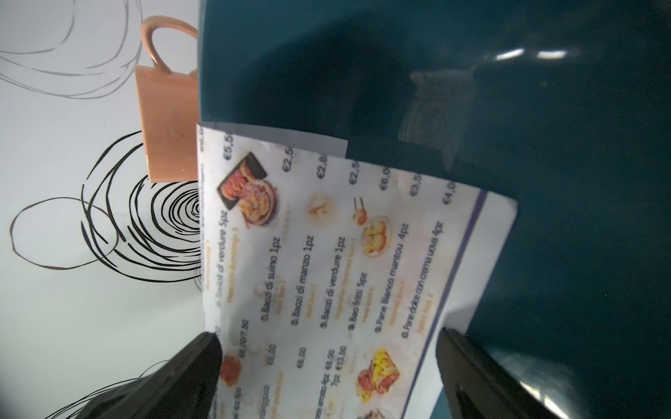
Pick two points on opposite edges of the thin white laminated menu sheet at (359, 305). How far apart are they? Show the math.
Real span: about 9.8 cm
Edges: (202, 271), (465, 328)
Span in the image = sqrt((465 - 202)^2 + (328 - 271)^2) = 269 px
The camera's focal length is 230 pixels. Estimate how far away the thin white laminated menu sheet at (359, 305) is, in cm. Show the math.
Distance = focal length * real span / span in the image = 230 * 9.8 / 269 = 8.4 cm
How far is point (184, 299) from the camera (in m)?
0.545
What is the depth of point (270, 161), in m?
0.076
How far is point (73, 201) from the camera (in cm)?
35.7
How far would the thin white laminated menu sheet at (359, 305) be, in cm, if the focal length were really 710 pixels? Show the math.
Distance = focal length * real span / span in the image = 710 * 9.8 / 269 = 25.9 cm
